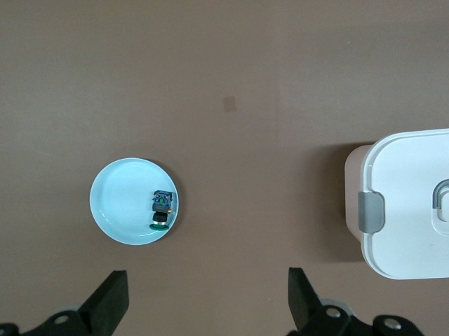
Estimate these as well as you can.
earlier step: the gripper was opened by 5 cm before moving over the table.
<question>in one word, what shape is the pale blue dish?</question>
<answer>round</answer>
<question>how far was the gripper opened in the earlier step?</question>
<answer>it was opened by 5 cm.</answer>
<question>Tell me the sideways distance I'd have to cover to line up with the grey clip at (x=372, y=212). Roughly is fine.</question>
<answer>0.23 meters to the right</answer>
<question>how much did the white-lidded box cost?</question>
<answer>i can't tell its price from the photo.</answer>
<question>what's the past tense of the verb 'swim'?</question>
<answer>swam</answer>
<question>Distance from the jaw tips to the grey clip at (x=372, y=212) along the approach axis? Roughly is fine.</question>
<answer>0.25 meters</answer>
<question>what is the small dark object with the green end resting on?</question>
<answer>it's resting on the light blue dish.</answer>
